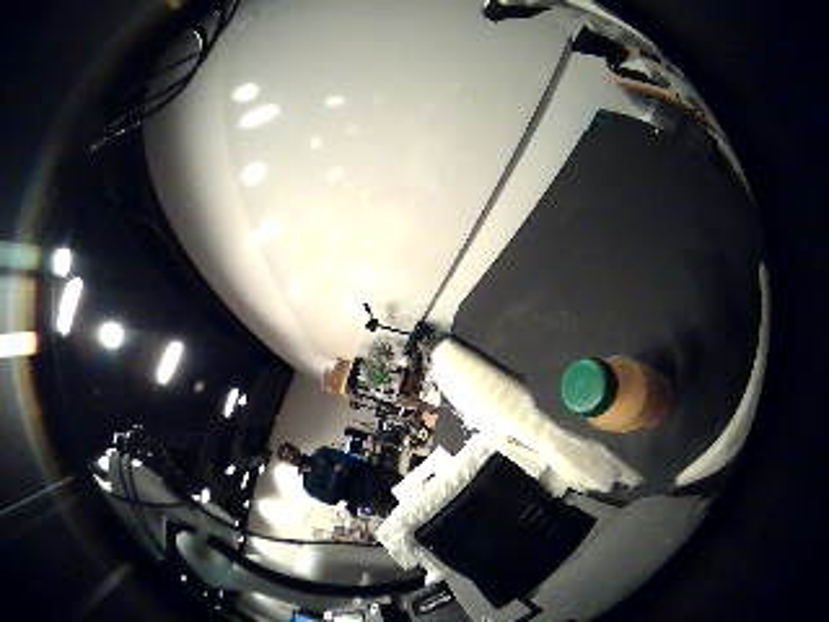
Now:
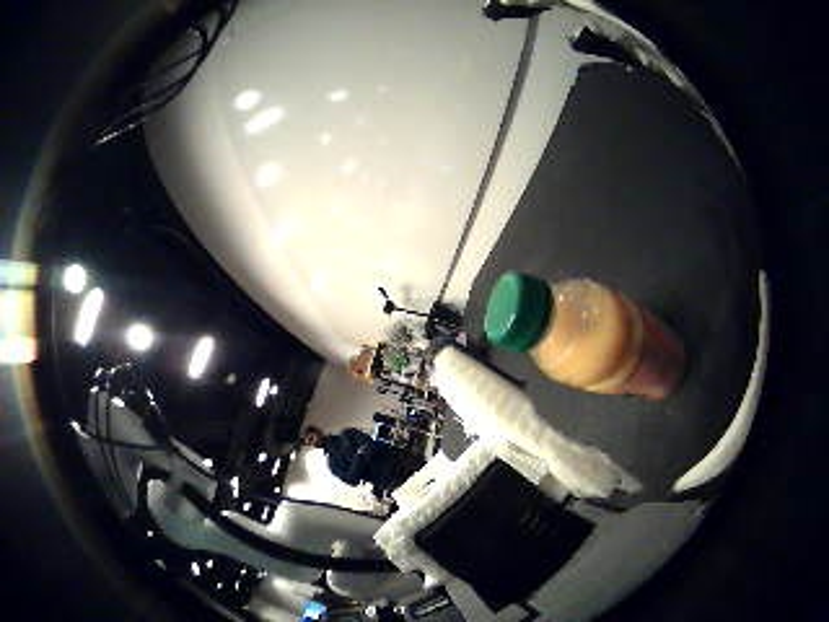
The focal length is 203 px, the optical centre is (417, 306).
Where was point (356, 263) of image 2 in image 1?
[340, 275]
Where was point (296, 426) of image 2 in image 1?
[264, 439]
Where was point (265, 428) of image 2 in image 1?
[233, 440]
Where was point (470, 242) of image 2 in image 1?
[464, 263]
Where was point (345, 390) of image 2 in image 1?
[316, 404]
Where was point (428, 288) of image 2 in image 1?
[411, 309]
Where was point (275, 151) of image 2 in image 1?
[270, 150]
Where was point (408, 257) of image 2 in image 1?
[396, 275]
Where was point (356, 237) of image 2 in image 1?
[344, 249]
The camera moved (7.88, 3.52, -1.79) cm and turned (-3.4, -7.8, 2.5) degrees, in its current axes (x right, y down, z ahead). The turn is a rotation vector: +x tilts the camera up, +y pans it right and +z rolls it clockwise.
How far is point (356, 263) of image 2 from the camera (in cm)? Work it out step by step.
Match in image 1: (340, 275)
Lens distortion: small
With the camera's turn undone = (340, 275) rotated by (3.4, 7.8, -2.5) degrees = (368, 267)
Shift in x = 368 - 356 = 12 px
Pixels from centre = 368 - 417 = -49 px
Depth = (focal length · move right - pixels from centre · move ahead) / shift = (203 · 7.88 - (-49) · (-1.79)) / 12 = (1599.64 - 87.71) / 12 = 1511.93 / 12 = 126.0 cm
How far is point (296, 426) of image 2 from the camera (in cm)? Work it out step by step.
Match in image 1: (264, 439)
Lens distortion: too large to triangulate
Depth by eye ≈ 414.9 cm
